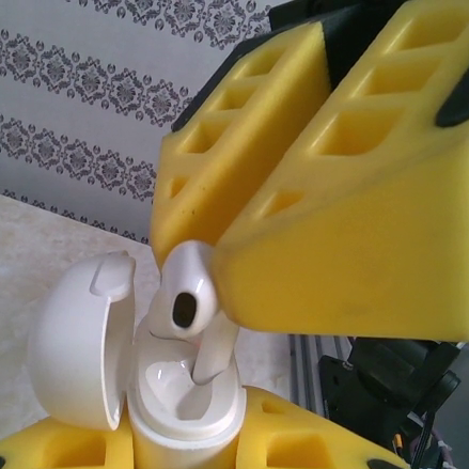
Is the lid located at x=82, y=333's width under 0.77 centimeters? Return a boolean.
false
what length is the lid located at x=82, y=333
(Unit: centimeters)
Probably 2.9 centimeters.
